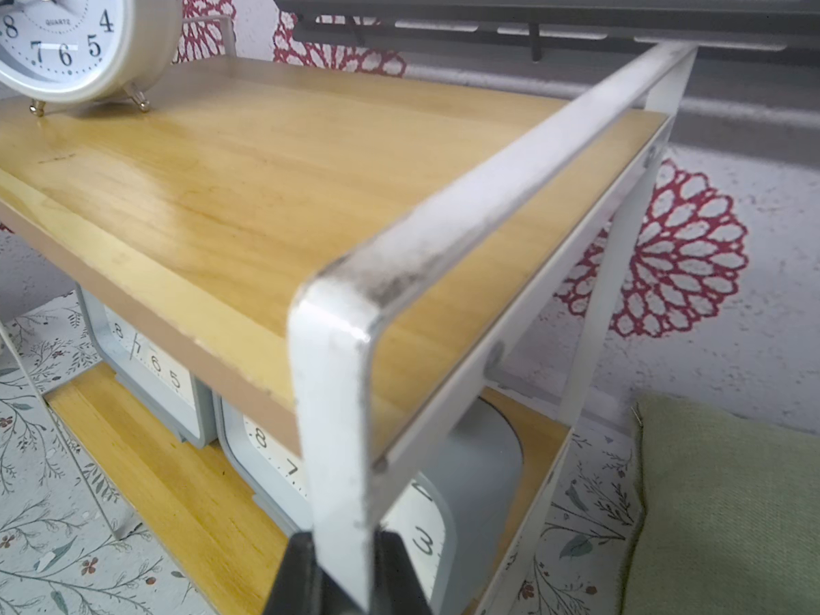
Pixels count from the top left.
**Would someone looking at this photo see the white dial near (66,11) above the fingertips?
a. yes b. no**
a

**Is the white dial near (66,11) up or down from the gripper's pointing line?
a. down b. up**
b

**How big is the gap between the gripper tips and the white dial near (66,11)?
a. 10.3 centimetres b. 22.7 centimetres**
b

